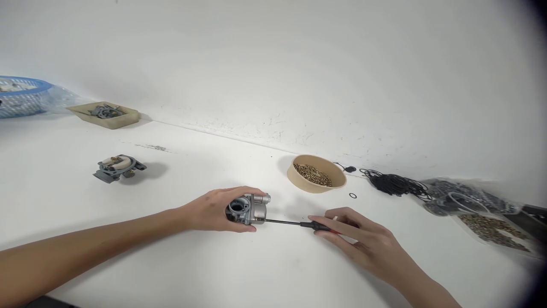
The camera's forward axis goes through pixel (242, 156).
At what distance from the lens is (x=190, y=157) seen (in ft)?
1.302

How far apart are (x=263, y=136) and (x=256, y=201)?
0.988 feet

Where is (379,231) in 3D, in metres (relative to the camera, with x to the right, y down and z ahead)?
(0.193, 0.140, 0.188)

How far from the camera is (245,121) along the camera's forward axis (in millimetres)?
444

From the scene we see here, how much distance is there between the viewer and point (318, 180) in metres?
0.381

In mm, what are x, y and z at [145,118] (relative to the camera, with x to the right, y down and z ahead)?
(-388, -198, 527)

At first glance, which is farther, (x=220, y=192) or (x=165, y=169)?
(x=165, y=169)

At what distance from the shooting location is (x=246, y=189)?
23.9 cm

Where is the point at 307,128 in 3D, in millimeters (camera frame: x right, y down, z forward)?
(197, -110, 409)

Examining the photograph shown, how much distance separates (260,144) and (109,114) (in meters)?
0.517

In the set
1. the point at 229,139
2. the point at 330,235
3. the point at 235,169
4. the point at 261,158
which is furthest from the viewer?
the point at 229,139

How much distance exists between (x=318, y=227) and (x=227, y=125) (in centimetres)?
43.1

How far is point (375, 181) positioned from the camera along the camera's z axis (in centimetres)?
41.3

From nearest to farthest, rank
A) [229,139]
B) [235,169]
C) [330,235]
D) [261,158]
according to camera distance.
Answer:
1. [330,235]
2. [235,169]
3. [261,158]
4. [229,139]

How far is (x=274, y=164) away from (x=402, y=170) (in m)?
0.440

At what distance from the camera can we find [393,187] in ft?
1.240

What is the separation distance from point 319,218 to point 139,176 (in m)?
0.397

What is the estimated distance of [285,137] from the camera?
1.496 ft

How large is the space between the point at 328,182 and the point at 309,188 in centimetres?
9.3

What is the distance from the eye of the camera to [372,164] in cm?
46.3

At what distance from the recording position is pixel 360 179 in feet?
1.423

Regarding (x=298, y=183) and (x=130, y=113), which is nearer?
(x=298, y=183)

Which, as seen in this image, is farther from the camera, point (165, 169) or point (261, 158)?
point (261, 158)
